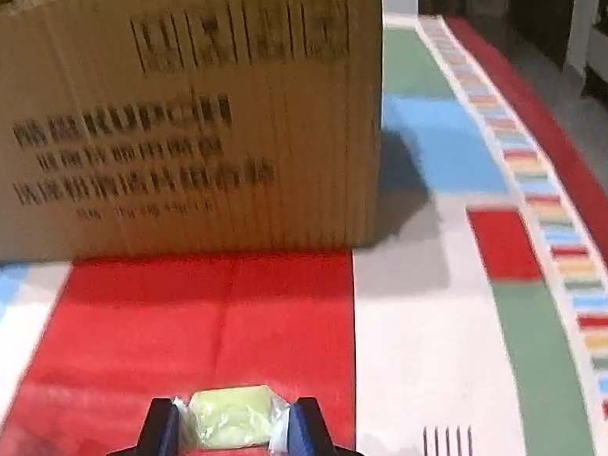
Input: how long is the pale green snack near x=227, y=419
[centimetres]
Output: The longest measurement of the pale green snack near x=227, y=419 is around 2.3 centimetres.
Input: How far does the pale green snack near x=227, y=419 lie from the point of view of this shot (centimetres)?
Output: Looking through the camera, the pale green snack near x=227, y=419 is about 11.9 centimetres away.
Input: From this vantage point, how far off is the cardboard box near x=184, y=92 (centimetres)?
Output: The distance between the lens and the cardboard box near x=184, y=92 is 18.2 centimetres.
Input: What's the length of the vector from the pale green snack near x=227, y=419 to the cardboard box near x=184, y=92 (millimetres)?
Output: The real-world distance between the pale green snack near x=227, y=419 and the cardboard box near x=184, y=92 is approximately 129 millimetres.
